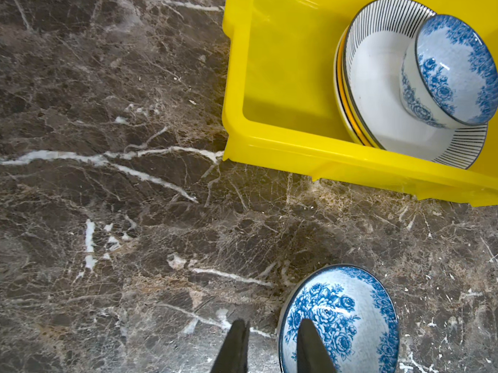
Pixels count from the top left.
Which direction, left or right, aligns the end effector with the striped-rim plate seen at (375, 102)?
right

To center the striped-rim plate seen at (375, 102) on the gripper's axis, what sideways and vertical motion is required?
0.125 m right and 0.051 m up

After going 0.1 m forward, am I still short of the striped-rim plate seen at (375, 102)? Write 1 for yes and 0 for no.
1

